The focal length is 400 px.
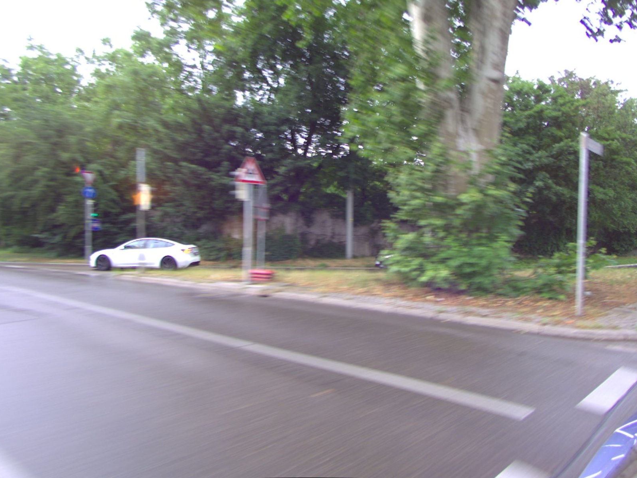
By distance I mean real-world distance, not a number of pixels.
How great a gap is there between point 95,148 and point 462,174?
2524cm

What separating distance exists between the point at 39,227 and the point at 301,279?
19212mm

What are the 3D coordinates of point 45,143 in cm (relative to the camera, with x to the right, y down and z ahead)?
(-1432, -483, 2043)

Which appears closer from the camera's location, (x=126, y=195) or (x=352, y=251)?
(x=352, y=251)

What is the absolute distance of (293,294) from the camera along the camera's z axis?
9402 millimetres

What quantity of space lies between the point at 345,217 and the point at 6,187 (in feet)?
62.3

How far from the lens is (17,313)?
24.7 ft

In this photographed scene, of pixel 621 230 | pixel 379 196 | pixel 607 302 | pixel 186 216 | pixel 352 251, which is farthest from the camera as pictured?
pixel 621 230

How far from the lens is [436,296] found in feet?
28.5

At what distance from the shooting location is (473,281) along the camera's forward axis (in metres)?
9.11

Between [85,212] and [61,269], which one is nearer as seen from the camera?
[61,269]

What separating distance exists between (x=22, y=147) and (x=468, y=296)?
24138mm

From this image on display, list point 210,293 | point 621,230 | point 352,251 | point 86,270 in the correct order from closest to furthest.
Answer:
point 210,293, point 86,270, point 352,251, point 621,230

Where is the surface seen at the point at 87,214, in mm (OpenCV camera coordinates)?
(-13458, -1357, 22768)

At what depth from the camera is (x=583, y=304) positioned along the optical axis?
7.86 metres

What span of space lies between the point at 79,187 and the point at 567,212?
2785cm

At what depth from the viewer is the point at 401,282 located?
968cm

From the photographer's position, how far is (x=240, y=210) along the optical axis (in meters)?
19.9

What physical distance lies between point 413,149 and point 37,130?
2180 cm

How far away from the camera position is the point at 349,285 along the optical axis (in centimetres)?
1022

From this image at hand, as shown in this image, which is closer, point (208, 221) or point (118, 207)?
point (208, 221)

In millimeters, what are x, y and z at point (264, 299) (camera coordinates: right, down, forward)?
(-1251, 1349, 9103)

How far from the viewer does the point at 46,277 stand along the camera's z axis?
1375 cm
